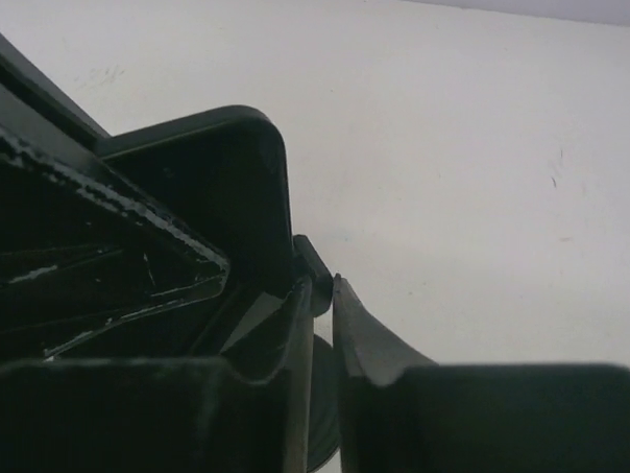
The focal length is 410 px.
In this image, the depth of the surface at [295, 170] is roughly 0.43 m.
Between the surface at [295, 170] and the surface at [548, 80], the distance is 0.33 m.
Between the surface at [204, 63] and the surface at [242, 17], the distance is 0.10 m.
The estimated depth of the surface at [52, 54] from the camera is 0.54 m.
